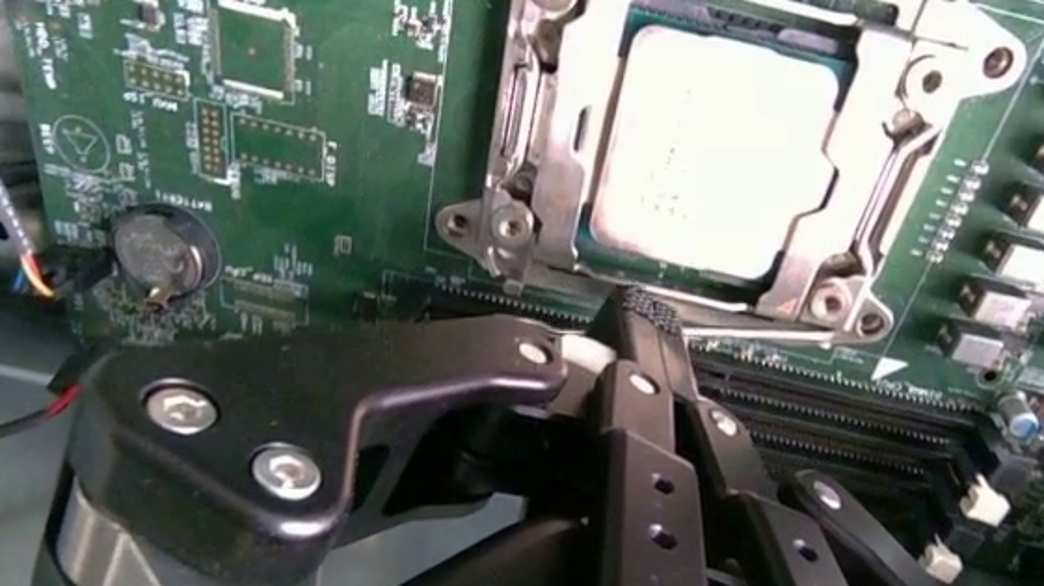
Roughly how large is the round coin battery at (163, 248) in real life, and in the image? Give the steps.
Actual size ~ 2.2 cm
Endpoints: (142, 205), (187, 295)
Size in the image = sqrt((187 - 142)**2 + (295 - 205)**2) = 101 px
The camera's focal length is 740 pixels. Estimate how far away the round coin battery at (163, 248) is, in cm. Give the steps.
Depth = focal length * actual size / size in the image = 740 * 2.2 / 101 = 16.1 cm
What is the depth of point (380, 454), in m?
0.095
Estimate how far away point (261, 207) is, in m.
0.164
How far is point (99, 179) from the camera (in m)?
0.165
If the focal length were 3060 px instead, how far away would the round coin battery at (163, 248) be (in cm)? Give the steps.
Depth = focal length * actual size / size in the image = 3060 * 2.2 / 101 = 66.7 cm
